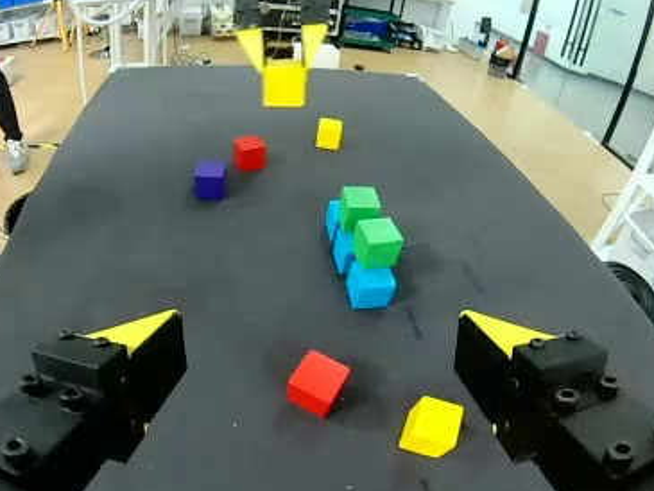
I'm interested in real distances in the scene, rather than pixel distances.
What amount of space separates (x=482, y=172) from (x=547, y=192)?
1834mm

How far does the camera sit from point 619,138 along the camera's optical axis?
8.752 ft

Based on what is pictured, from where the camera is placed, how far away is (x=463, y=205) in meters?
0.449

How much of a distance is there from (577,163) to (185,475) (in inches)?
119.33

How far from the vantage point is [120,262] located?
1.001 feet

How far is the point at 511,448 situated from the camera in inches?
2.78

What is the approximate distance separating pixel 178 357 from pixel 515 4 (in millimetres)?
5036

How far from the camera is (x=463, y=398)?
260mm

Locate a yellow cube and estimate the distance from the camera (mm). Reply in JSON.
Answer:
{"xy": [430, 425], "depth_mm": 214}

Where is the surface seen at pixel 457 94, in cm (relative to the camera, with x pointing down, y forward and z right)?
(-129.8, 298.3, 115.3)

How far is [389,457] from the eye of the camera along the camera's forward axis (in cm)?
22.3

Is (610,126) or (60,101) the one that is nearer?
(60,101)

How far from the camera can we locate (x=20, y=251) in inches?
11.05

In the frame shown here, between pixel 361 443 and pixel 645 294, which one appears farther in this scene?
pixel 645 294

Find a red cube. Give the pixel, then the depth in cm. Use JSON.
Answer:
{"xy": [318, 382], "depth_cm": 22.9}

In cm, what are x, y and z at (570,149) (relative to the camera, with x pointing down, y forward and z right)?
(-70.4, 254.0, 197.9)

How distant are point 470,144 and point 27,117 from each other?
8.451ft

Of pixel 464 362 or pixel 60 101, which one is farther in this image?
pixel 60 101

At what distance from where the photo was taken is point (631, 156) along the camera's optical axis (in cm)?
256.4
